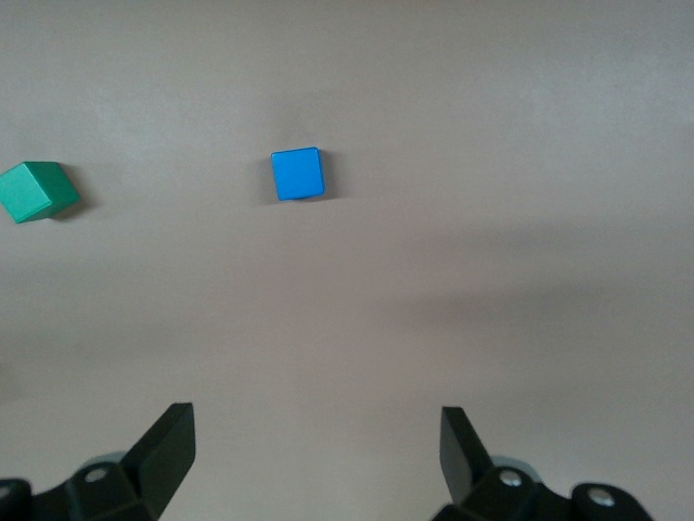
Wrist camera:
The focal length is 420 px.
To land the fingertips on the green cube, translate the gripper 30.9 cm to the left, 10.3 cm up and 28.2 cm forward.
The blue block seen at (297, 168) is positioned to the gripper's left.
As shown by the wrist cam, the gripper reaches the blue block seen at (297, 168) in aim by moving up.
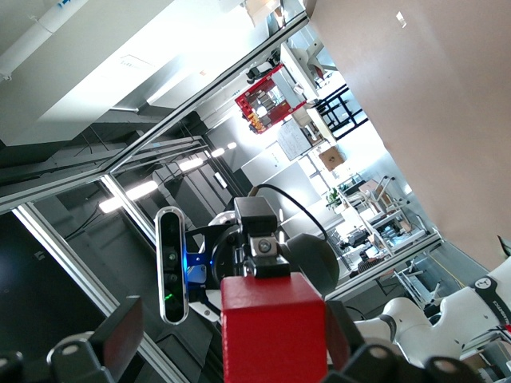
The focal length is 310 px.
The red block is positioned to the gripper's right.
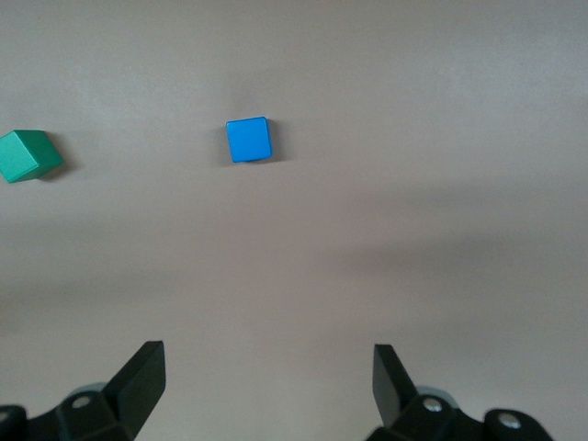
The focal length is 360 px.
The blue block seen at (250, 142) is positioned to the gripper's left.
